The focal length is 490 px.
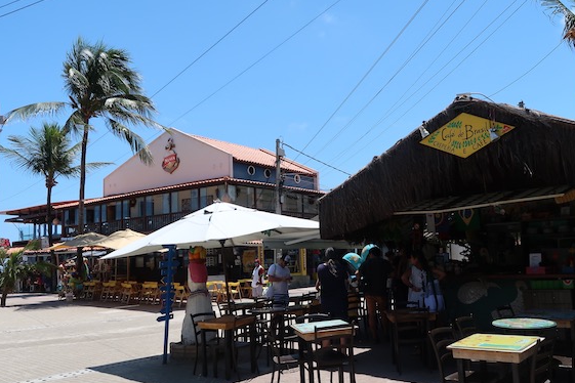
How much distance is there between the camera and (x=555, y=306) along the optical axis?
7714mm

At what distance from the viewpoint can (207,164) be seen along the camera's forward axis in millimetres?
30408

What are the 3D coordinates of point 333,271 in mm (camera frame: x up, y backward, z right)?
(-1364, -8255, 784)

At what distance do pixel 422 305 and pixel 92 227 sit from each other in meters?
30.6

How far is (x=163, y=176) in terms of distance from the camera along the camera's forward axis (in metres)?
33.6

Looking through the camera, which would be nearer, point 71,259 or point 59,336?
point 59,336

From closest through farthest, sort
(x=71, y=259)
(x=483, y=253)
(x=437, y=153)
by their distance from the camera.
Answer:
(x=437, y=153)
(x=483, y=253)
(x=71, y=259)

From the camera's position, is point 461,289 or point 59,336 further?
point 59,336

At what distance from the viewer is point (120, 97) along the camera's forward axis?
24693mm

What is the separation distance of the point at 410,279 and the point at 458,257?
5991 mm

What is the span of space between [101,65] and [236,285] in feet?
42.0

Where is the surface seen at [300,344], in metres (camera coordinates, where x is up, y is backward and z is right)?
(-1.95, -6.20, 0.17)

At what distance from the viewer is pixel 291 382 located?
6780mm

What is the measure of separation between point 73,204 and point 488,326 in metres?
32.6

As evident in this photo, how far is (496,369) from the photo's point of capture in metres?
6.16

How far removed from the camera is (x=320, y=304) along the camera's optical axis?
9.04 meters

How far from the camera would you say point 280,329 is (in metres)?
8.26

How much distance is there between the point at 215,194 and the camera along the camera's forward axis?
27.0 metres

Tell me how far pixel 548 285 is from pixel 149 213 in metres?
26.7

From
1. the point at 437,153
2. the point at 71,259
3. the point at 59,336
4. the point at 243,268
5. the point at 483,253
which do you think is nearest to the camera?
the point at 437,153

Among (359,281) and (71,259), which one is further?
(71,259)

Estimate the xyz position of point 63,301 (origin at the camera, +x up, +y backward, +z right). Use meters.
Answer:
(-5.12, -23.39, -10.35)

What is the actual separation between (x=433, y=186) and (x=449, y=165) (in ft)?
2.12
